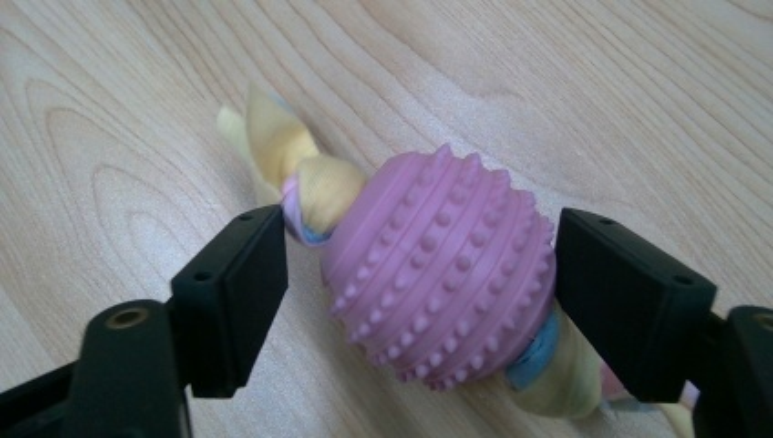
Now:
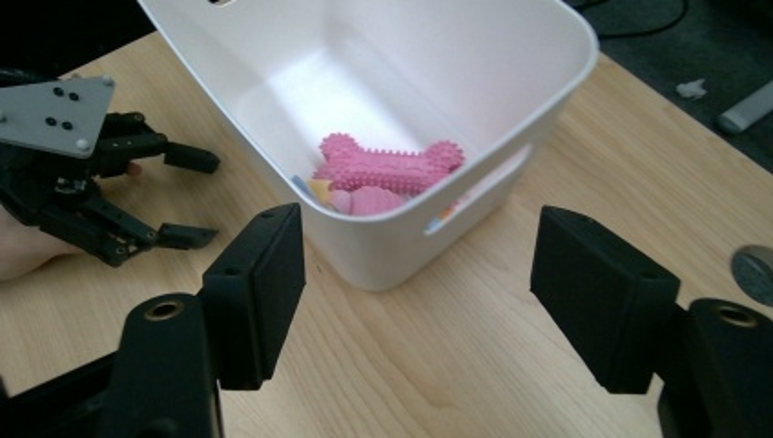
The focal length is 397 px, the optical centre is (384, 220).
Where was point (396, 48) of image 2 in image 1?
out of view
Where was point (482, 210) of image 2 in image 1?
out of view
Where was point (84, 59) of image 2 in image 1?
out of view
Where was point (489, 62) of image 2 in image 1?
out of view
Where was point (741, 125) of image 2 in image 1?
out of view
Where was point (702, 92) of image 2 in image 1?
out of view
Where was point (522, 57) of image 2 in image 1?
out of view
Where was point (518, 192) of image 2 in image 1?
out of view
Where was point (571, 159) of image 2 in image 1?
out of view
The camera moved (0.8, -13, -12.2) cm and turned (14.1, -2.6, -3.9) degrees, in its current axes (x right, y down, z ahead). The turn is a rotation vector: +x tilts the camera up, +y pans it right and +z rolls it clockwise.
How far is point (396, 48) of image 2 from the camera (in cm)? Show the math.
Same point in image 1: out of view, so can't triangulate
Depth ≈ 36.0 cm
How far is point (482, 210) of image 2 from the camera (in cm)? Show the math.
Same point in image 1: out of view, so can't triangulate
Depth ≈ 27.7 cm
